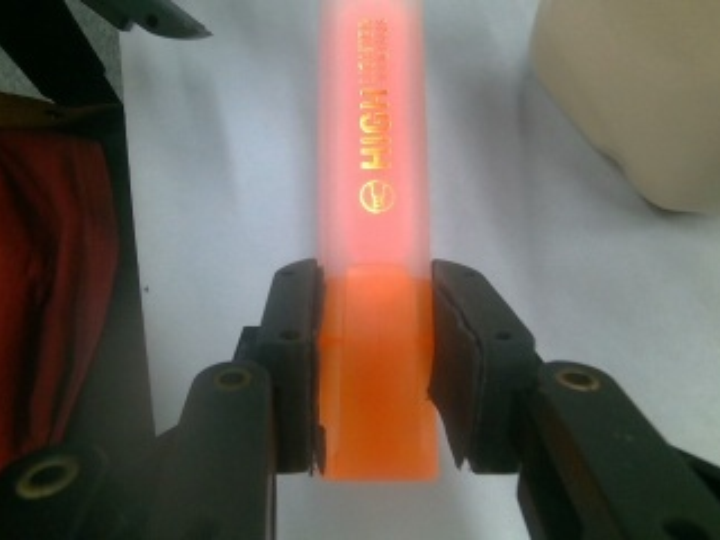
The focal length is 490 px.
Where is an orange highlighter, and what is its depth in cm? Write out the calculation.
Position in the image: (374, 410)
Edges: (320, 242), (428, 238)
Size in the image = √((428 - 320)² + (242 - 238)²) = 108 px
Physical size ≈ 1.9 cm
Depth = focal length × physical size / size in the image = 490 × 1.9 / 108 = 8.6 cm
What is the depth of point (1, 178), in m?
0.276
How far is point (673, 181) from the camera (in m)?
0.123
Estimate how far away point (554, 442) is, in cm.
6.0
